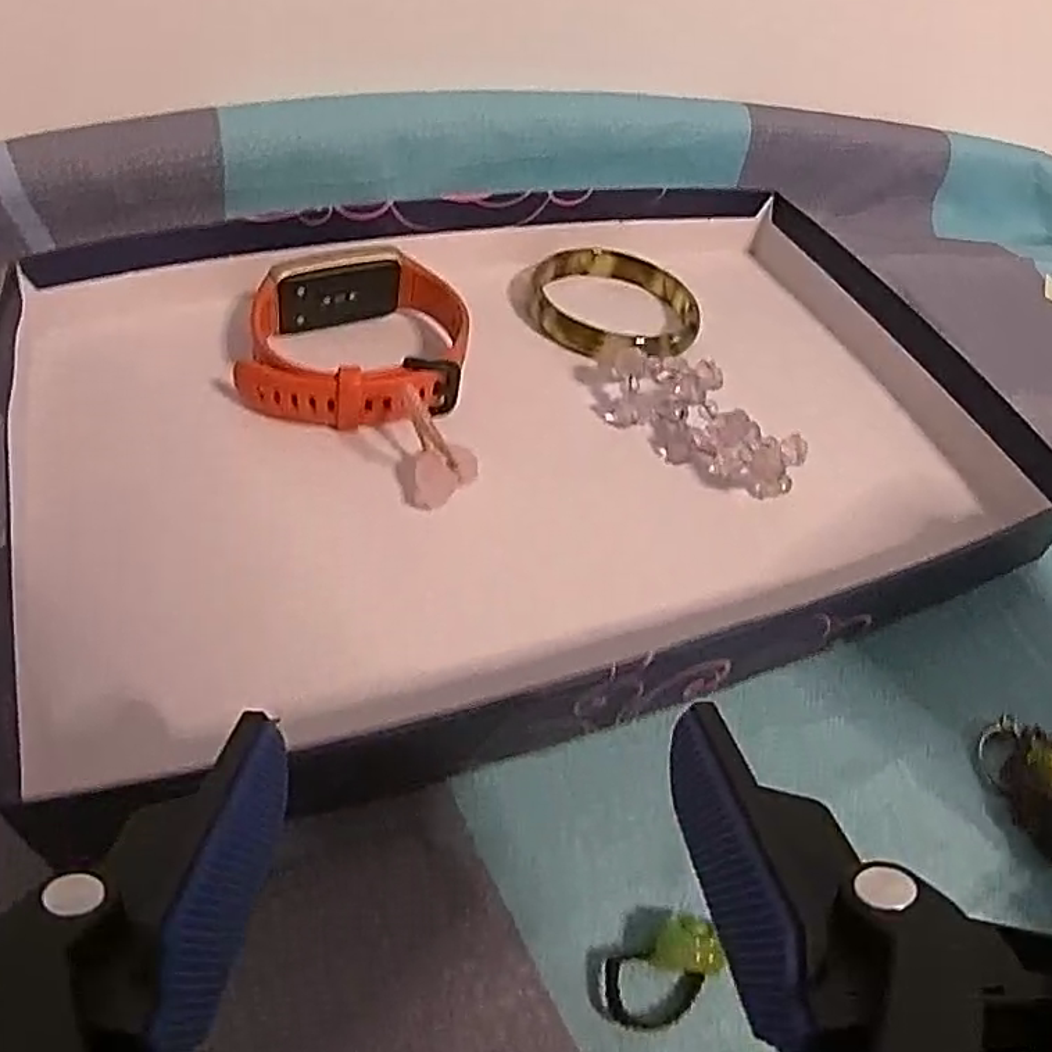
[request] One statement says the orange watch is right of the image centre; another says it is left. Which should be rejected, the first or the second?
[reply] the first
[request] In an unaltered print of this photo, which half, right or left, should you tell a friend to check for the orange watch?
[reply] left
